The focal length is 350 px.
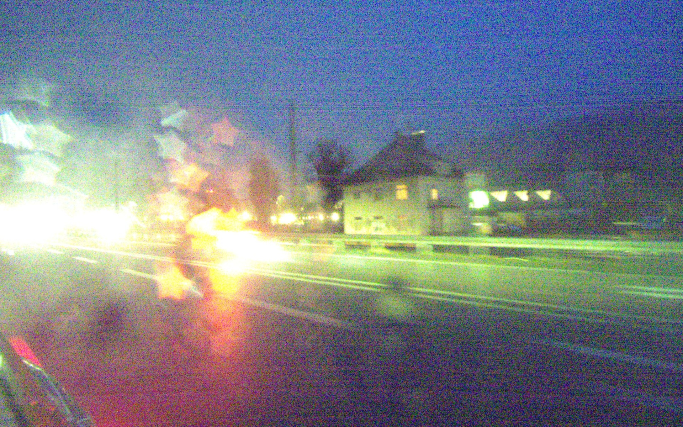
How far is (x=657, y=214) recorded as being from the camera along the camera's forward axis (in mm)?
37927

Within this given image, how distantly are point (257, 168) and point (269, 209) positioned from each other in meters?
8.39

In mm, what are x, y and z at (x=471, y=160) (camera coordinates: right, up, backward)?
(4650, 1721, -12172)

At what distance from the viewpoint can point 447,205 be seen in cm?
4095

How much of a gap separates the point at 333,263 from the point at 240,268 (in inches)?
119

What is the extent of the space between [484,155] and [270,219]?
172ft

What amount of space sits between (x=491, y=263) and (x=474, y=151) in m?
3.74

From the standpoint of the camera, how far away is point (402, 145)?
46.8 m

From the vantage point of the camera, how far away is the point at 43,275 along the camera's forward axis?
10347 millimetres

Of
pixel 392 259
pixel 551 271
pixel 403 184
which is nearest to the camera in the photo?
pixel 551 271

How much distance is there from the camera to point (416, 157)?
45.3 meters

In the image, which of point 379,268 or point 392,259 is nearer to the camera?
point 379,268

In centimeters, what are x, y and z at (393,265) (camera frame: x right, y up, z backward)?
(180, -162, -1110)

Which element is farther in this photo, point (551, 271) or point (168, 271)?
point (168, 271)

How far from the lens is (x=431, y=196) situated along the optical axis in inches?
1664

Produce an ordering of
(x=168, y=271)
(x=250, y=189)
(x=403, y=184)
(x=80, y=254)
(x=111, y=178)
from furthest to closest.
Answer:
(x=250, y=189)
(x=111, y=178)
(x=403, y=184)
(x=80, y=254)
(x=168, y=271)

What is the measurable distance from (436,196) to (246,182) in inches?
1623

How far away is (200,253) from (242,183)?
57699 millimetres

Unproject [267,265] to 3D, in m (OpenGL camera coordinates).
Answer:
(-2.26, -1.70, -11.74)

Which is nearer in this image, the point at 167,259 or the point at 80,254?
the point at 167,259

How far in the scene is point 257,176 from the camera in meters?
68.3

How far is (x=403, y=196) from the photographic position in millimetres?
42653

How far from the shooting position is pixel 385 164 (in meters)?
45.9
